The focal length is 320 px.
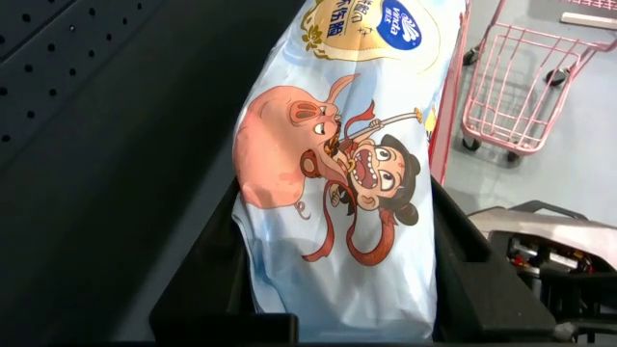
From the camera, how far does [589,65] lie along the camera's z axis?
144.8 centimetres

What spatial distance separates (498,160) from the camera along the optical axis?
125.8cm

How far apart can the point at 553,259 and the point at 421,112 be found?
39.66 inches

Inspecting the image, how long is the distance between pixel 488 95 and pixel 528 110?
0.171 m

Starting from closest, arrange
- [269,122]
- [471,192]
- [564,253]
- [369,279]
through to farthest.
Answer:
[369,279]
[269,122]
[564,253]
[471,192]

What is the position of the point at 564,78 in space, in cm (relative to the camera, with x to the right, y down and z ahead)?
(113.6, -44.3, 139.0)

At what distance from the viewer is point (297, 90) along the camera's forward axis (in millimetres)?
115

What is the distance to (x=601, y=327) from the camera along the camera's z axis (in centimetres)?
74.3

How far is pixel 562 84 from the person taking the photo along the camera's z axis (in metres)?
1.402

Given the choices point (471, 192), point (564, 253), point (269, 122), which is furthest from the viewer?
point (471, 192)

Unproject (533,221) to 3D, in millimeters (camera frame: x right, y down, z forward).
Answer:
(630, 117, 876)

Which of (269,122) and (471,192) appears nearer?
(269,122)

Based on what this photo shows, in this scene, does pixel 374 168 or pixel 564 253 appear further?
pixel 564 253

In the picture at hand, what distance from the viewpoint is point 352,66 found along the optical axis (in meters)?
0.113

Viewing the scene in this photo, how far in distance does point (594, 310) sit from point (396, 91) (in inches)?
40.42

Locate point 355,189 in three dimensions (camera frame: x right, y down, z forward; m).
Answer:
(0.014, 0.003, 0.094)

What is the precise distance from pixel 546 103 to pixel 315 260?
166.5 cm

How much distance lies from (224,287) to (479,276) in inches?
2.76

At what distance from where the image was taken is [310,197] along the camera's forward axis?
0.100m

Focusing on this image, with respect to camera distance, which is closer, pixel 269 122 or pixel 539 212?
pixel 269 122

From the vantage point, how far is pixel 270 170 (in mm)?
106

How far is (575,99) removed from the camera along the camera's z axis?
4.464 feet

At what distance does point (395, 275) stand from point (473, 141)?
4.553ft
